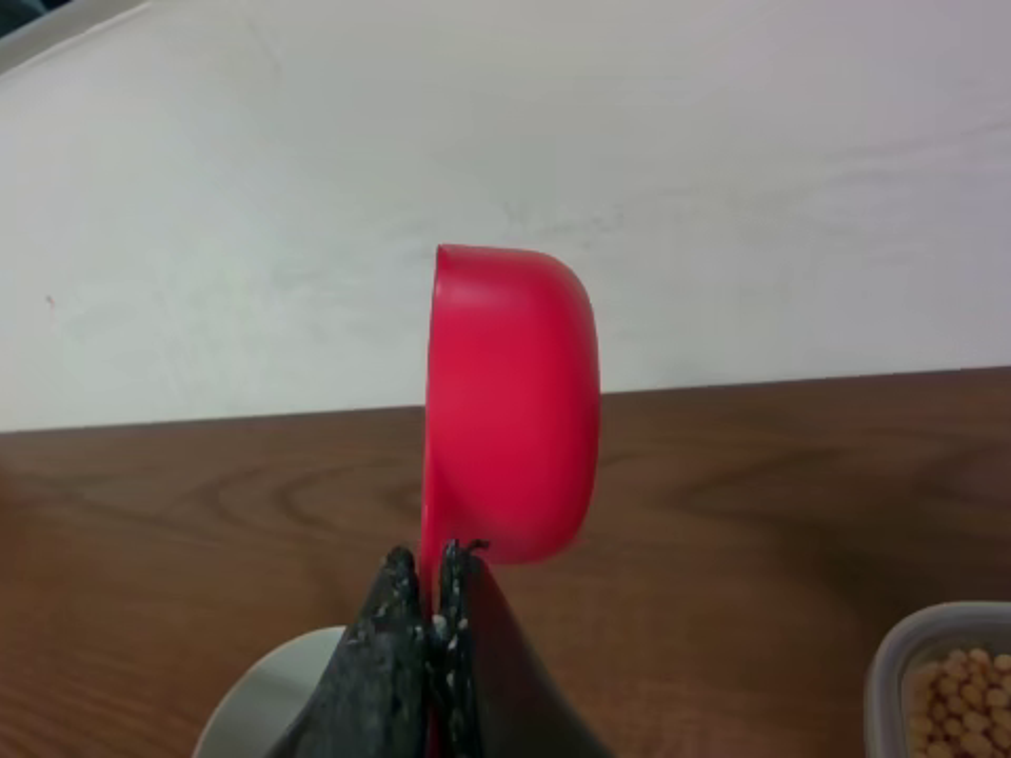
Prompt: is the scoop at [512, 365] over 5 cm wide
Write 1 for yes and 0 for no.
Response: 0

Prompt: how long is the thing, the scoop at [512, 365]
In cm, please.
Response: 5.1

Prompt: What's the distance to the scoop at [512, 365] from the camera position? In cm, please.
Response: 10.3

